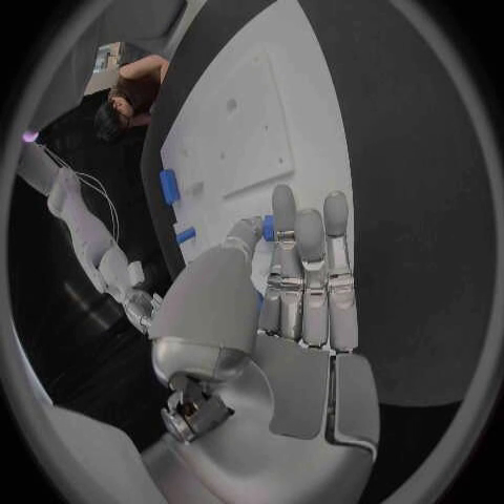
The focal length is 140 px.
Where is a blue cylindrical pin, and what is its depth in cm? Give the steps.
Position in the image: (168, 181)
Edge pixels: (166, 170), (173, 202)
Span in the image = √((173 - 166)² + (202 - 170)²) = 33 px
Physical span ≈ 6.1 cm
Depth = focal length × physical span / span in the image = 140 × 6.1 / 33 = 25.9 cm
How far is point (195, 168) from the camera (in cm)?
20.2
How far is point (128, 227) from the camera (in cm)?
68.3
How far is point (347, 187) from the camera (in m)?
0.101
